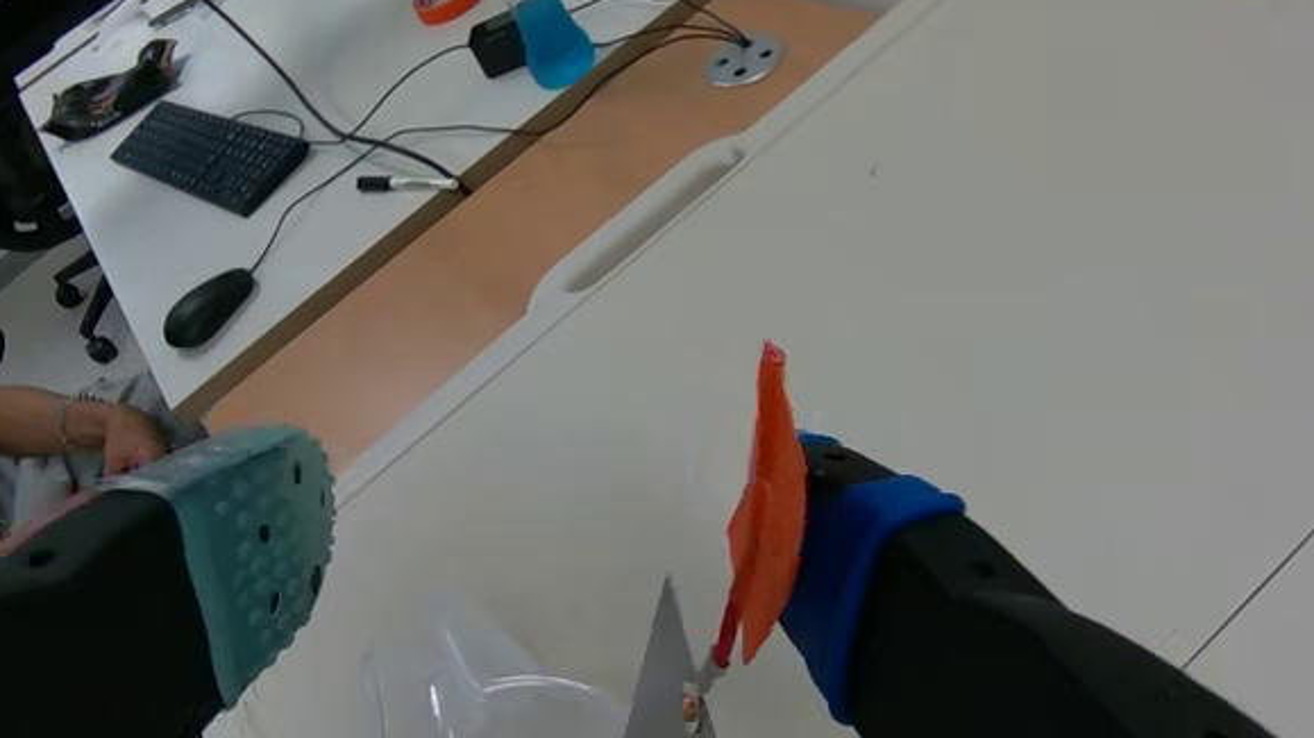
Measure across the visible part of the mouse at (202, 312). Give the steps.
Real size ≈ 10.0 cm
Opposite edges: (171, 343), (244, 271)
Apparent size = sqrt((244 - 171)^2 + (343 - 271)^2) = 103 px
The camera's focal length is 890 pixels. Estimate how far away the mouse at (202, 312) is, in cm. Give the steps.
Depth = focal length * real size / apparent size = 890 * 10.0 / 103 = 86.4 cm
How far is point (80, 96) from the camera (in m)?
1.349
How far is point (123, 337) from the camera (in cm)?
236.0
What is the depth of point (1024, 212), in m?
0.327
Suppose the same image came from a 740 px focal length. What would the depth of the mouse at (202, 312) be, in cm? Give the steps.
Depth = focal length * real size / apparent size = 740 * 10.0 / 103 = 71.8 cm
